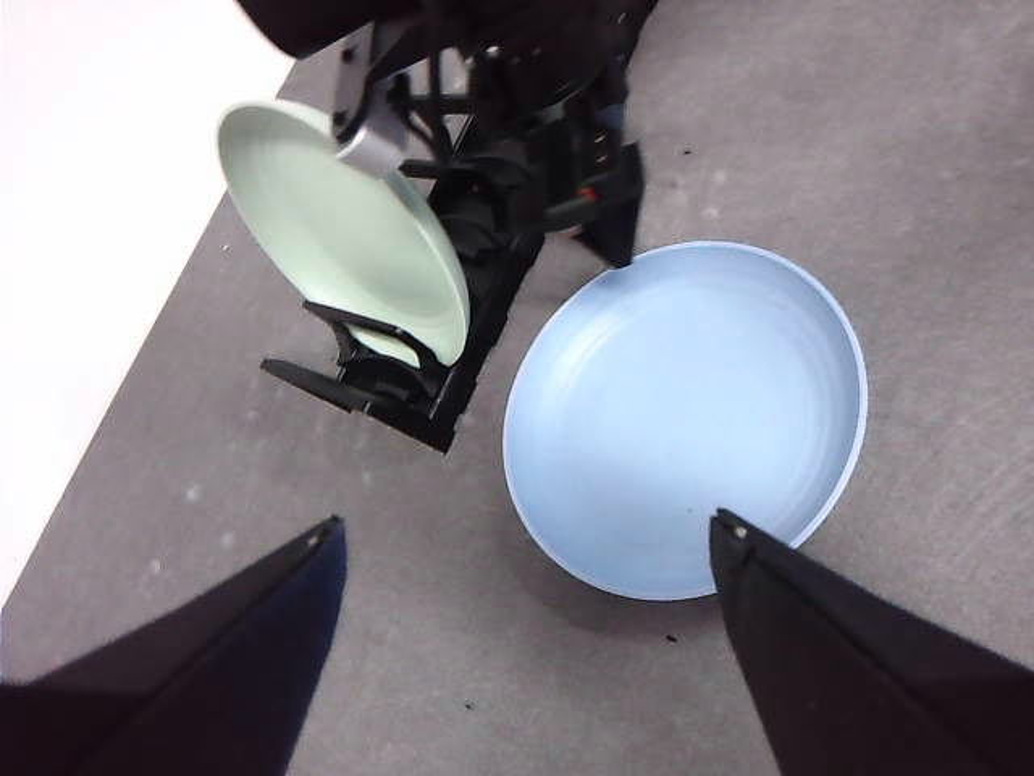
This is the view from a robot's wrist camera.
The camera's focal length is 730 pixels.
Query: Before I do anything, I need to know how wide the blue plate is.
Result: 0.197m
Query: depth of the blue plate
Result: 0.402m
